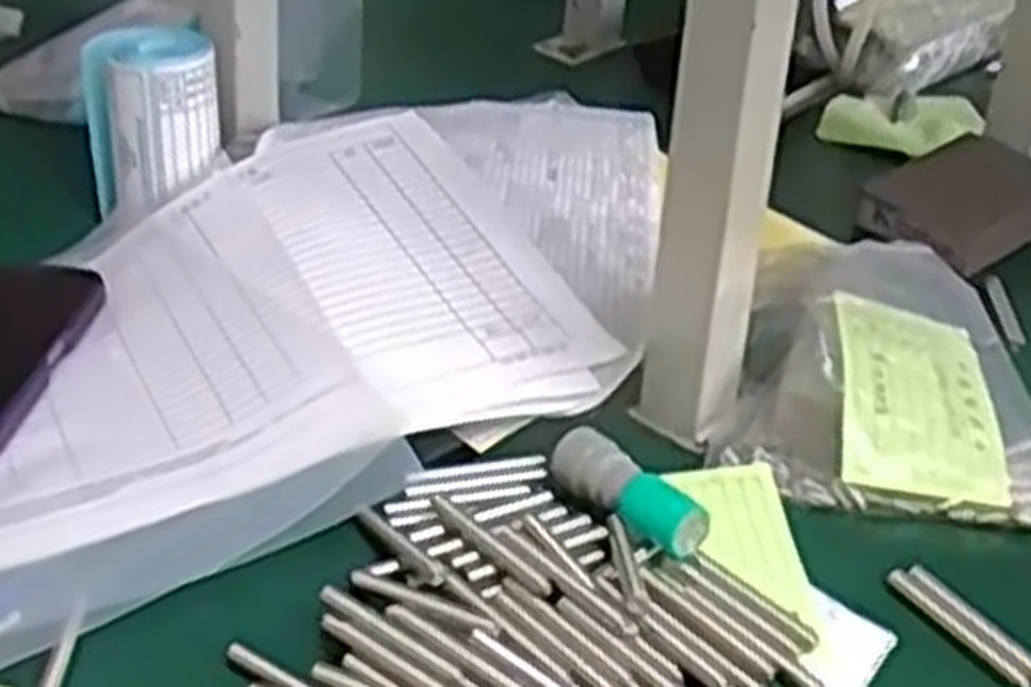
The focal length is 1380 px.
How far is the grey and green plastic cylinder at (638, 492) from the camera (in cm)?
52.4
